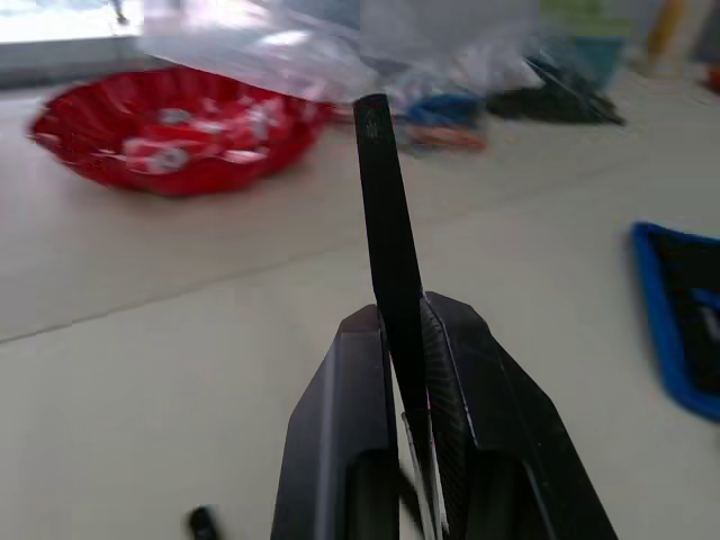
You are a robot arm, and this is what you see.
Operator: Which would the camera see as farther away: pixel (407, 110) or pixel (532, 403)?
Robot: pixel (407, 110)
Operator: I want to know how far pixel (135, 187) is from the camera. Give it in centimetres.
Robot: 29.3
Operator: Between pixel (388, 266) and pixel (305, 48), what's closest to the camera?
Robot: pixel (388, 266)
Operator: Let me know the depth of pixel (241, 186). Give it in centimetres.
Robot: 31.9
